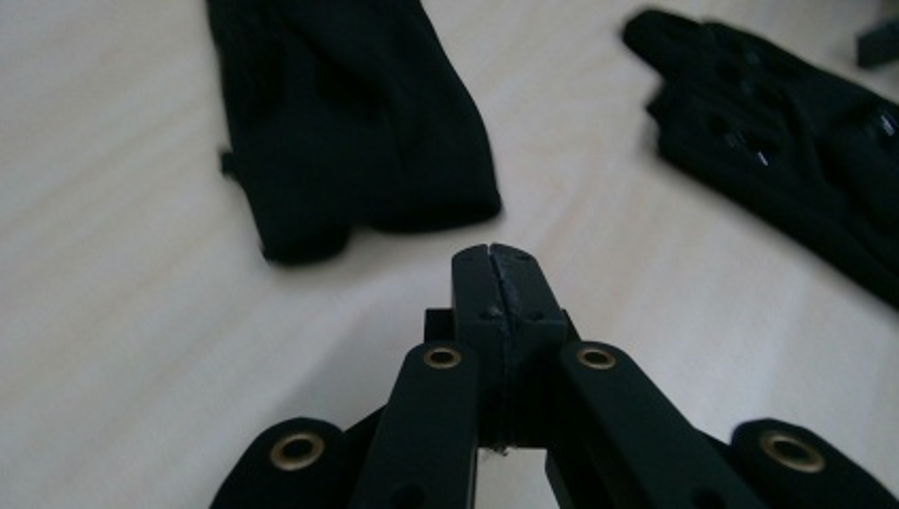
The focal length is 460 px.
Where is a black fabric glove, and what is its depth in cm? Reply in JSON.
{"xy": [361, 147], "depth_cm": 15.8}
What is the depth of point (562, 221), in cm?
17.4
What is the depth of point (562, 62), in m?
0.217
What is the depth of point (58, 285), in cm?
14.9
